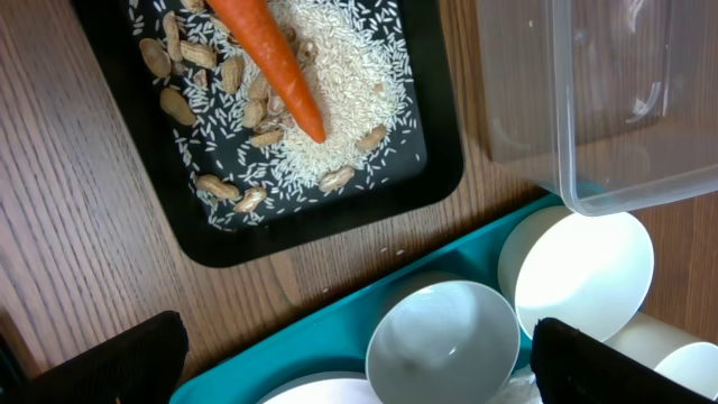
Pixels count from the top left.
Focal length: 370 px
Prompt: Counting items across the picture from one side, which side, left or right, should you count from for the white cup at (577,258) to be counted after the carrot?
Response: Left.

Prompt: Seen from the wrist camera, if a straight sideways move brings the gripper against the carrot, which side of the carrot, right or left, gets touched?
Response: Right.

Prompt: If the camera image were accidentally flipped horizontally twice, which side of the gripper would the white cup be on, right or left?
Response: Right.

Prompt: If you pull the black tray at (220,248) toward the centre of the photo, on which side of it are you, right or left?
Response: Right.

